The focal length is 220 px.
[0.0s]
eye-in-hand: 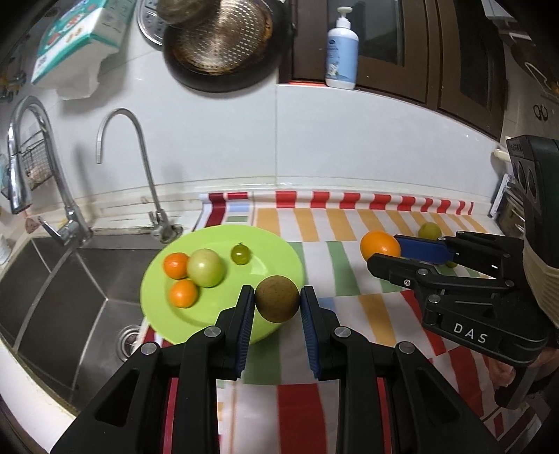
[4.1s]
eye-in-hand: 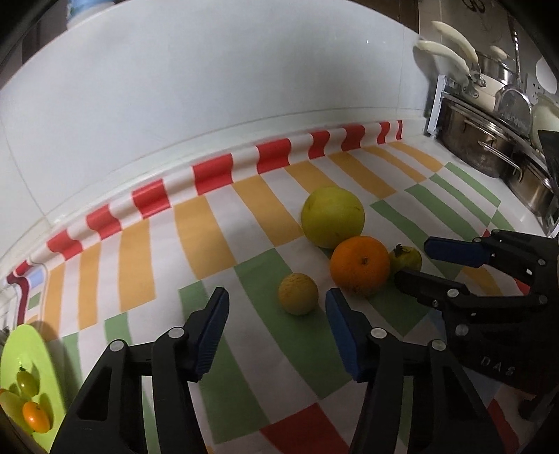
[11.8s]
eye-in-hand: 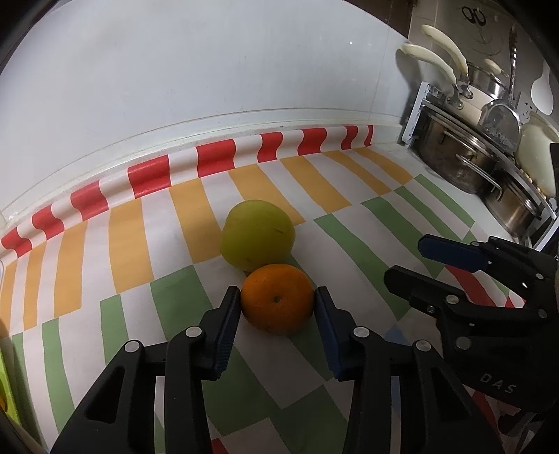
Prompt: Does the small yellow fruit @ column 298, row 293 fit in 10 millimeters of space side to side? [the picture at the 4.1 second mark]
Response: no

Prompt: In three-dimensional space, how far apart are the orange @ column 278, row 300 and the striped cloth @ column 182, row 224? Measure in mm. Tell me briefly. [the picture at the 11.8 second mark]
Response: Close to 117 millimeters.

